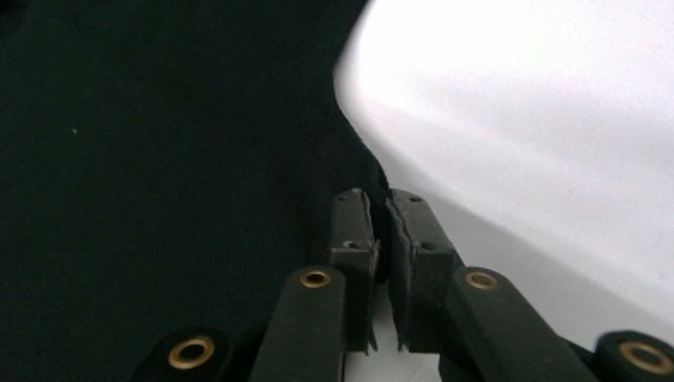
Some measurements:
Input: Could you estimate how far the white sheet at column 560, row 115 is from the camera?
Output: 127 millimeters
Input: Looking at this photo, what's the depth of point column 84, row 353?
Output: 129 millimeters
Input: Looking at this photo, what's the depth of point column 161, row 297?
Output: 131 millimeters
Input: Point column 76, row 312 or point column 517, row 173, farther from camera?
Output: point column 76, row 312
Input: Say the depth of point column 666, row 230.
Output: 103 millimeters
Input: What's the z-distance of point column 100, row 357 from the camera?
Output: 125 millimeters
Input: Checking: how far is point column 644, row 232 from my camera right now?
Output: 105 millimeters
